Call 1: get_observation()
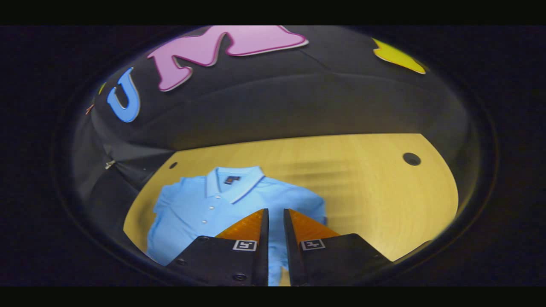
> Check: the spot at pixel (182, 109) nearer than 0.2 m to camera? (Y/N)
N
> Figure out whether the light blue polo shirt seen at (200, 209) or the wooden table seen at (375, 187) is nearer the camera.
the wooden table
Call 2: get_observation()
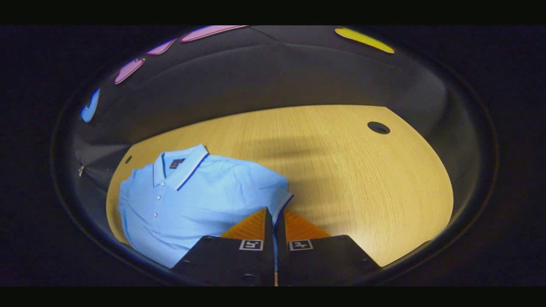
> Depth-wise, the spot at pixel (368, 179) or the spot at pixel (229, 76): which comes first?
the spot at pixel (368, 179)
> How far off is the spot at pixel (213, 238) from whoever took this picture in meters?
0.069 m
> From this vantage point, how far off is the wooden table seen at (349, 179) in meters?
0.202 m
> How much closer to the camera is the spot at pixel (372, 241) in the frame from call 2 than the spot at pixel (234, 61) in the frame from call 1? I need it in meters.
0.122 m
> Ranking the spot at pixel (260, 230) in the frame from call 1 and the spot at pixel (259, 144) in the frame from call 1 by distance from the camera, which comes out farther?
the spot at pixel (259, 144) in the frame from call 1
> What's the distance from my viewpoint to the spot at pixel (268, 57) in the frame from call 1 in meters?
0.228 m
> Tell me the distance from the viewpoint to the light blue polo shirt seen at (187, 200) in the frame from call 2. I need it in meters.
0.198 m
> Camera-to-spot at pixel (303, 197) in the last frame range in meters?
0.193 m
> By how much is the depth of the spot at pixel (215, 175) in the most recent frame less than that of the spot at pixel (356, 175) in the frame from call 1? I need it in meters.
0.046 m
